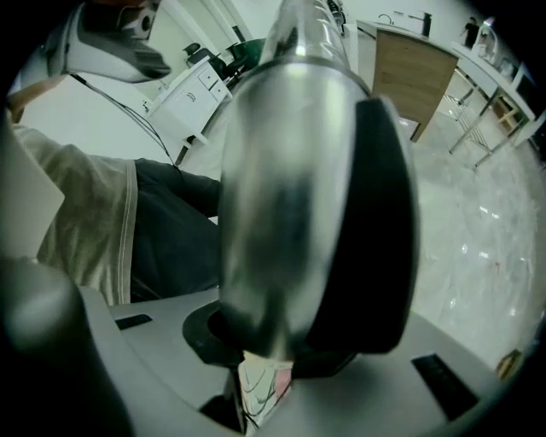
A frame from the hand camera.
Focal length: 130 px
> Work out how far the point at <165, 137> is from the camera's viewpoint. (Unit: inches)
50.6 in
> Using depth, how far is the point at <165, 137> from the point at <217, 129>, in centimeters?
76.2 cm
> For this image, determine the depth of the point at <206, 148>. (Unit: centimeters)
139.1 cm
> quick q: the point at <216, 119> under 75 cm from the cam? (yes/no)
no
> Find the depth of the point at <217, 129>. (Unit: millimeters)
1419 mm
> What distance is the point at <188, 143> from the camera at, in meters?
1.499 m
